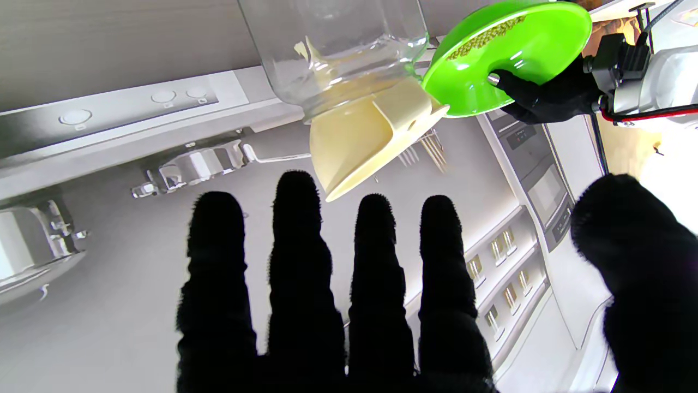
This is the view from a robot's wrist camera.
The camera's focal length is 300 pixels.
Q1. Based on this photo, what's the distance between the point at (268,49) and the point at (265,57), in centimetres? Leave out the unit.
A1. 0.5

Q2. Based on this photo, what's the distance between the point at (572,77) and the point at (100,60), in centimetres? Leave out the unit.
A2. 51.9

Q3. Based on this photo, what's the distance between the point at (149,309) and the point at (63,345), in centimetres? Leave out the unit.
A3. 8.4

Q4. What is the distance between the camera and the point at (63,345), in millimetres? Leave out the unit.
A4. 324

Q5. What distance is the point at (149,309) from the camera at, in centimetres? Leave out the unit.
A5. 36.4

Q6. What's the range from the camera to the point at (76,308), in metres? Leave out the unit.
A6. 0.335

